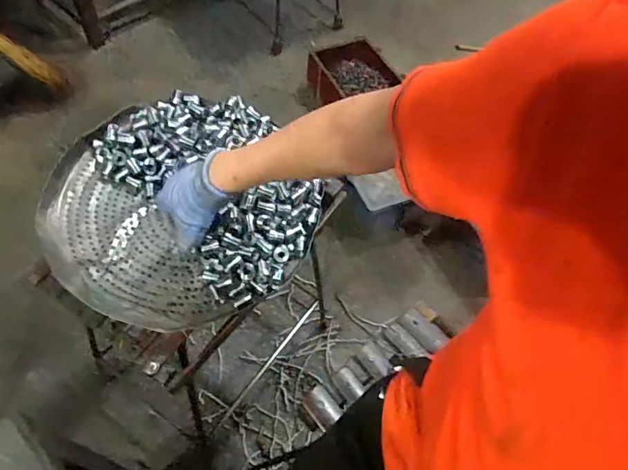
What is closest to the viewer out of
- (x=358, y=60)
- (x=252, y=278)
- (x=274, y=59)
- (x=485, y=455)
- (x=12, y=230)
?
(x=485, y=455)

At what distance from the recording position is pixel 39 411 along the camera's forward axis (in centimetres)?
107.2

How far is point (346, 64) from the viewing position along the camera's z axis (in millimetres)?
1742

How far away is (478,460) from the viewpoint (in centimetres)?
30.4

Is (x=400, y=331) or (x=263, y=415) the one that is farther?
(x=263, y=415)

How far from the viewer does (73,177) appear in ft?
2.311

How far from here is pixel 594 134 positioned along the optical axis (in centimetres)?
18.8

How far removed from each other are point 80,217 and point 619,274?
677mm

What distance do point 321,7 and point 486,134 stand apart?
202.0cm

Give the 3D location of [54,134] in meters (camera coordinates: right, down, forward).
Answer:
(-0.906, -0.351, 1.656)

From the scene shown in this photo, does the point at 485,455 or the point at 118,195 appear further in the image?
the point at 118,195

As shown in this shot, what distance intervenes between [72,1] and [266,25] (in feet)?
2.444

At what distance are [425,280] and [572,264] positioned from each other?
1268 mm

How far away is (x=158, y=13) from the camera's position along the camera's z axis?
1927 mm

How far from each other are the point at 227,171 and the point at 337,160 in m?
0.122

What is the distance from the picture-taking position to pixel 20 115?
1609mm

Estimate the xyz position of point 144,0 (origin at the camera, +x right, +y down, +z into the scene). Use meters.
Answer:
(-0.681, -0.942, 1.904)

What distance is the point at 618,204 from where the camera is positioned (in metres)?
0.185

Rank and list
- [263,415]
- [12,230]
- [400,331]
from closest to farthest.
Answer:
[400,331]
[263,415]
[12,230]

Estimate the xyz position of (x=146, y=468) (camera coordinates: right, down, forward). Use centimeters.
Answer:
(-39.7, 55.4, 112.3)

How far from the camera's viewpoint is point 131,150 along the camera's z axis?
0.713 metres

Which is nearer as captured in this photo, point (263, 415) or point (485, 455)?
point (485, 455)

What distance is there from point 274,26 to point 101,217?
62.61 inches
